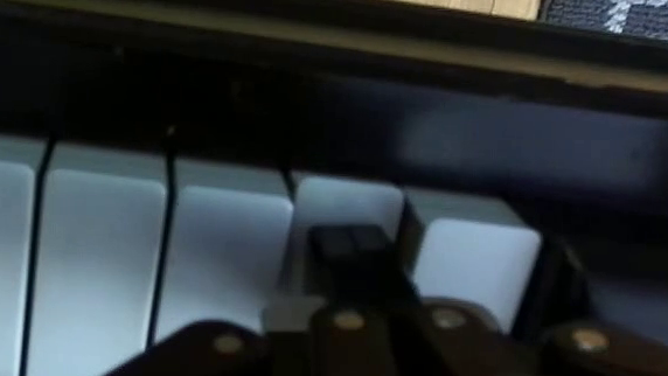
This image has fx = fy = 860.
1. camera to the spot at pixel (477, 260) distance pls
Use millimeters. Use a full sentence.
The z-distance from the camera to the spot at pixel (477, 260) is 173 mm.
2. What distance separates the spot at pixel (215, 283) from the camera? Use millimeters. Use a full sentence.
The camera is separated from the spot at pixel (215, 283) by 168 mm.
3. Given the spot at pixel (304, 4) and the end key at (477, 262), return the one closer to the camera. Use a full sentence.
Of the spot at pixel (304, 4) and the end key at (477, 262), the lower depth value goes to the end key at (477, 262).
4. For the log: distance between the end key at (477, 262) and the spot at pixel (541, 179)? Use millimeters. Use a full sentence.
From the end key at (477, 262) to the spot at pixel (541, 179) it is 27 mm.
